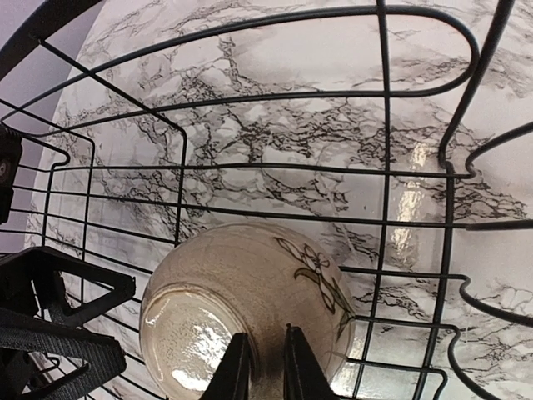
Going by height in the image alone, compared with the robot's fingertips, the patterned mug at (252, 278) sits higher.
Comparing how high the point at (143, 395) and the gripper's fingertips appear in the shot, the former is lower.
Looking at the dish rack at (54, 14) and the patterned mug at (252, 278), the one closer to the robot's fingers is the patterned mug.
